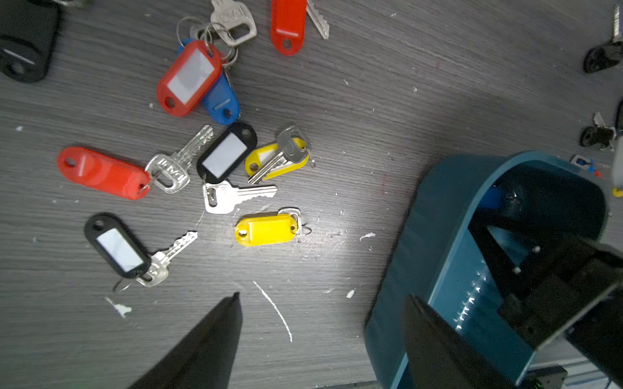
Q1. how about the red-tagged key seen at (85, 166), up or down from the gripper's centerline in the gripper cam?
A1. Up in the wrist-cam view.

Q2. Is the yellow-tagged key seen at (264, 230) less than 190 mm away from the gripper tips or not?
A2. yes

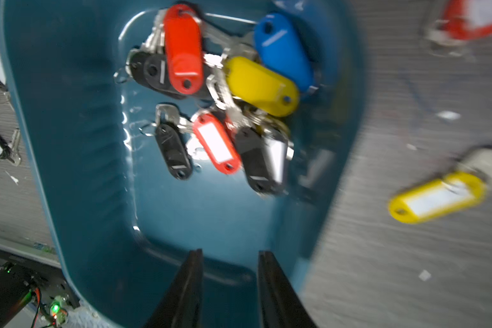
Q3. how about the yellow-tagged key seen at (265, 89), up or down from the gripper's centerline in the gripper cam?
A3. Up in the wrist-cam view.

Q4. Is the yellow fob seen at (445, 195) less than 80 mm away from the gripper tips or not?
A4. no

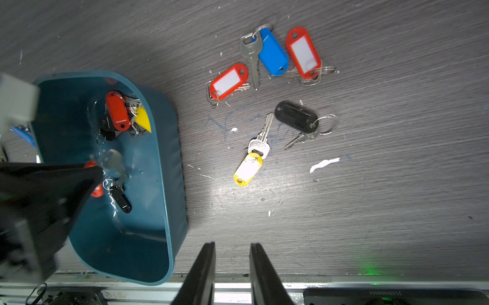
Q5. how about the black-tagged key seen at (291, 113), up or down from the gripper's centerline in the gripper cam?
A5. Up in the wrist-cam view.

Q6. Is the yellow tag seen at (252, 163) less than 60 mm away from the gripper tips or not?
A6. no

